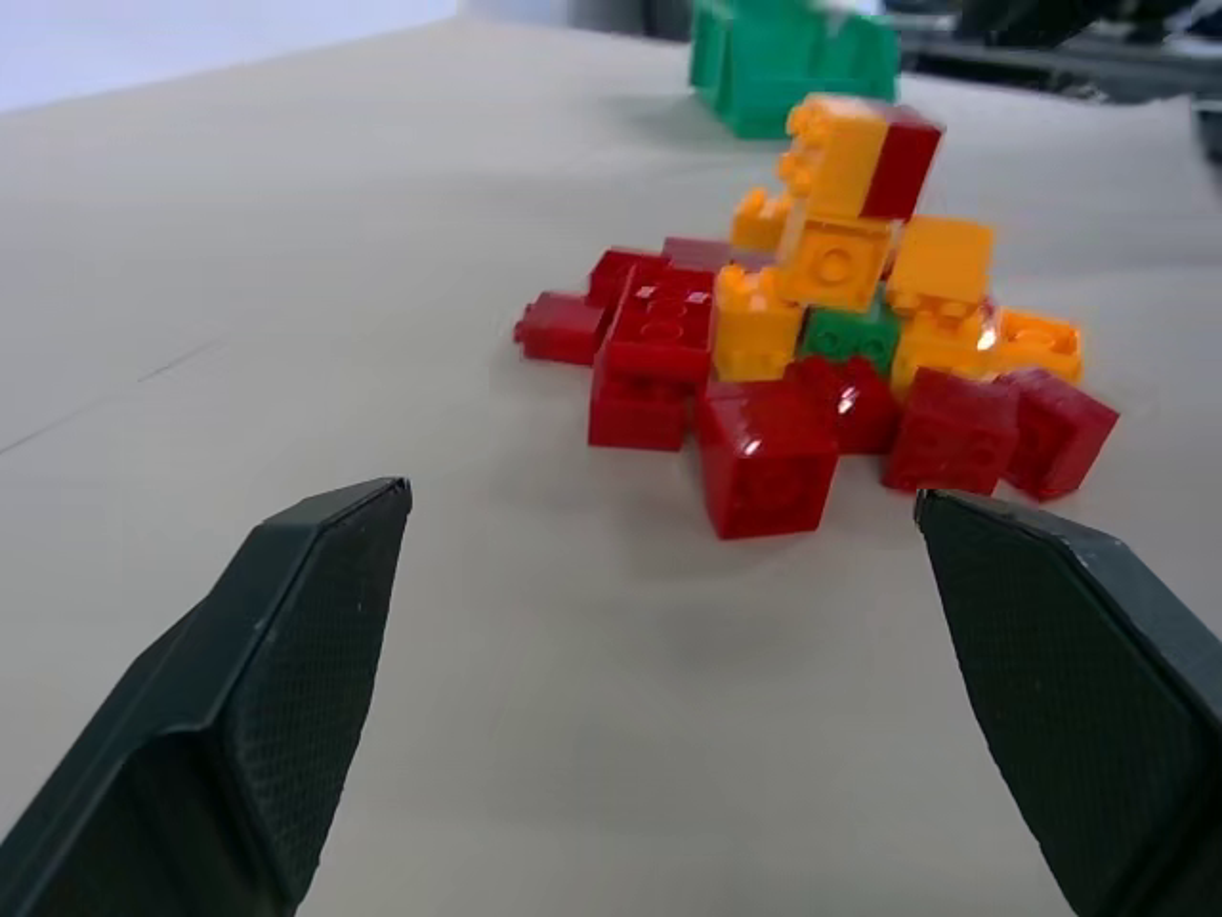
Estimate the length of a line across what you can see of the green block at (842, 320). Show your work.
Real size: about 2.8 cm
Edges: (811, 313), (898, 335)
Size in pixels = sqrt((898 - 811)^2 + (335 - 313)^2) = 90 px
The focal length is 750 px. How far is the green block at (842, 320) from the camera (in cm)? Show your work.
Depth = focal length * real size / size in pixels = 750 * 2.8 / 90 = 23.3 cm
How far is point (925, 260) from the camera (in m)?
0.23
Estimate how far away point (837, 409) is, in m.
0.22
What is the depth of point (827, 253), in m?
0.22
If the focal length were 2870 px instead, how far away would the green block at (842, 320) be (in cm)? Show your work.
Depth = focal length * real size / size in pixels = 2870 * 2.8 / 90 = 89.3 cm
